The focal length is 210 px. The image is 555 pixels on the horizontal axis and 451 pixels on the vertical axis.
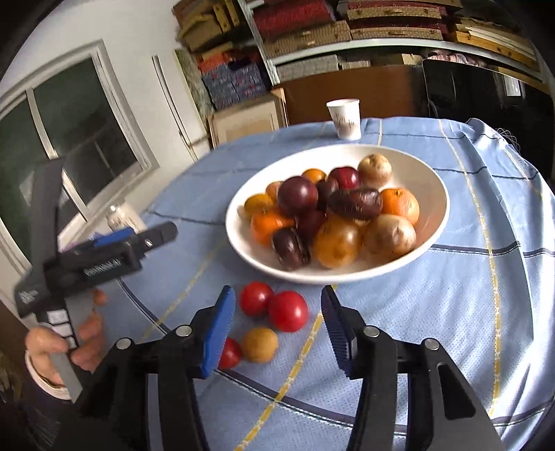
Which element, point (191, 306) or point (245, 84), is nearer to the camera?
point (191, 306)

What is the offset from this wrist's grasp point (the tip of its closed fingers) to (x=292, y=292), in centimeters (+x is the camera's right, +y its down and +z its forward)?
(0.9, 0.7, 3.0)

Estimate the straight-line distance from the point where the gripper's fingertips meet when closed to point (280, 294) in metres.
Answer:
0.03

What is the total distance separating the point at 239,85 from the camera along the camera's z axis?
1.26 meters

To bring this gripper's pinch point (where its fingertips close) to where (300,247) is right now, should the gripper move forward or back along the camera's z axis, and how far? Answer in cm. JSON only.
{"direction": "forward", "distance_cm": 5.0}

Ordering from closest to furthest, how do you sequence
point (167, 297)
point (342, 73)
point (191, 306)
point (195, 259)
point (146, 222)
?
1. point (191, 306)
2. point (167, 297)
3. point (195, 259)
4. point (146, 222)
5. point (342, 73)

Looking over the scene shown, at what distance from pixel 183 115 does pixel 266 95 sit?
0.64 metres

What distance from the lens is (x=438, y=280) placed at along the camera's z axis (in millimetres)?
144

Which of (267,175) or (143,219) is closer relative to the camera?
(267,175)

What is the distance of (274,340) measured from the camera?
14.4 cm

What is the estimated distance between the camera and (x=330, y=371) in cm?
12.7

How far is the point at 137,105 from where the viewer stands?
982 millimetres

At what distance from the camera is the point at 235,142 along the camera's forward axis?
2.205ft

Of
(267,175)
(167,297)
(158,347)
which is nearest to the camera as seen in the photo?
(158,347)

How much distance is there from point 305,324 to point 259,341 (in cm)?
4.2

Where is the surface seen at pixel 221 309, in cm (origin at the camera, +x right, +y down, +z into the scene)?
(-2.6, 3.4, 9.2)

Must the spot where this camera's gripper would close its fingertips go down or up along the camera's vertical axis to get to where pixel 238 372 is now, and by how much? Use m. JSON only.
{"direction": "down", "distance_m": 0.071}

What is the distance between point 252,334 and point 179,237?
0.24 metres

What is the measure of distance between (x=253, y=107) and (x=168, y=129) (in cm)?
62.4

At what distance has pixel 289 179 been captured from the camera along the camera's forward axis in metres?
0.19

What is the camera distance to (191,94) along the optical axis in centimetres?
127.6

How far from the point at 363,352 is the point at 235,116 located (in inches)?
61.66

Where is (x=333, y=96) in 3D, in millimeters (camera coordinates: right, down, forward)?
(315, -813, 1015)

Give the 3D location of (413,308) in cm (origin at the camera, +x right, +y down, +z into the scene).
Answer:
(10.6, 5.7, 13.7)

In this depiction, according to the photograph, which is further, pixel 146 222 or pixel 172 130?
pixel 172 130

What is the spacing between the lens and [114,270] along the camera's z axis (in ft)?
0.37

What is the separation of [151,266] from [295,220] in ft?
0.79
